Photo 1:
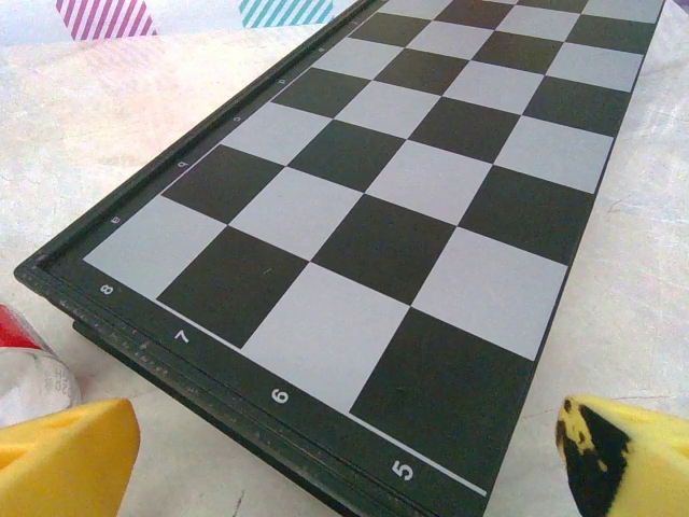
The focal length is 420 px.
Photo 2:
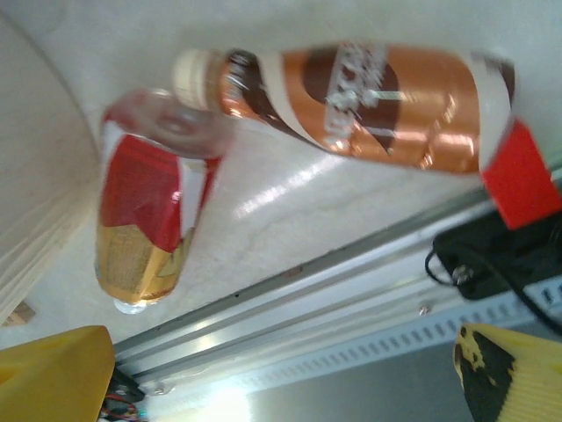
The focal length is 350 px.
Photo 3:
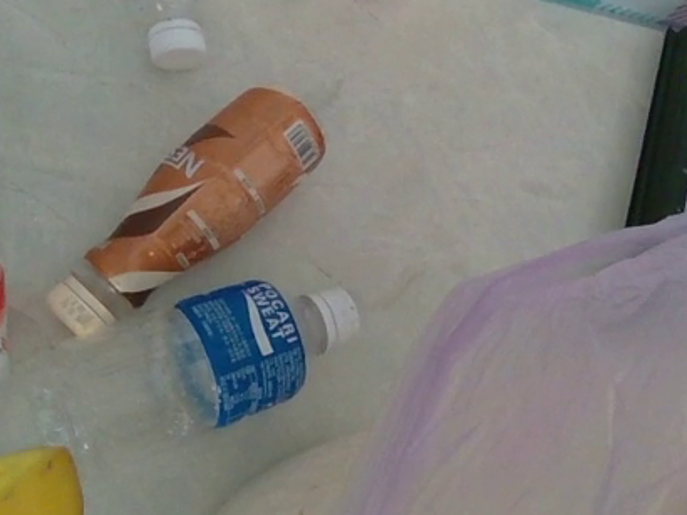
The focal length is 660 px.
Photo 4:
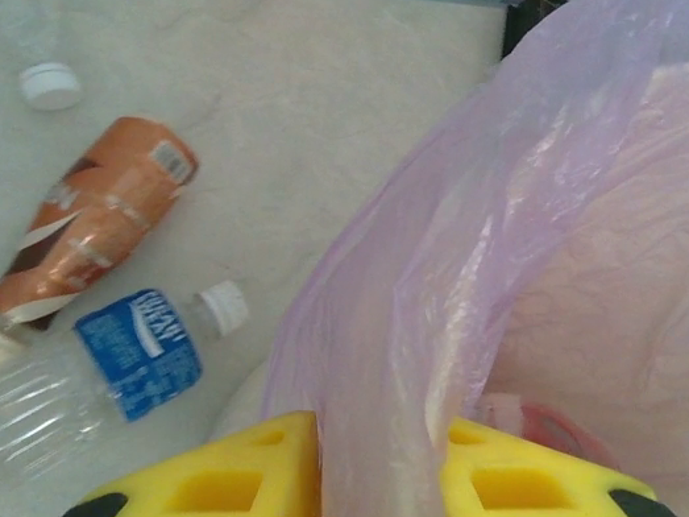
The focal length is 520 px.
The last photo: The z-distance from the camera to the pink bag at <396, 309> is 7.7 cm.
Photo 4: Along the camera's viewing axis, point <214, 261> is 36.6 cm out.
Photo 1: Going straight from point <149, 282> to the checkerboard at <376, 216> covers 8.8 cm.
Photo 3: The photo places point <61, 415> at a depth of 32.1 cm.
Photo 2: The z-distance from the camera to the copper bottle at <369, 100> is 14.9 cm.
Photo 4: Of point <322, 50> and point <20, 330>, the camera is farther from point <322, 50>.
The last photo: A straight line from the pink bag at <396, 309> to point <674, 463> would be 18.7 cm long.
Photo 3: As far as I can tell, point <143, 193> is 33.8 cm from the camera.
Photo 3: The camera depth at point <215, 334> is 30.0 cm.
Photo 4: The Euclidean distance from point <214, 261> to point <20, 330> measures 12.2 cm.
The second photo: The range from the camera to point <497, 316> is 28.9 cm.
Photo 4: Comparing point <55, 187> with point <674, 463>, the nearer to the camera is point <674, 463>.
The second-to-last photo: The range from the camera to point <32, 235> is 34.2 cm.
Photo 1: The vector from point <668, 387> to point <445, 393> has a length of 9.8 cm.
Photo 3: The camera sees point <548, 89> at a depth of 53.1 cm.
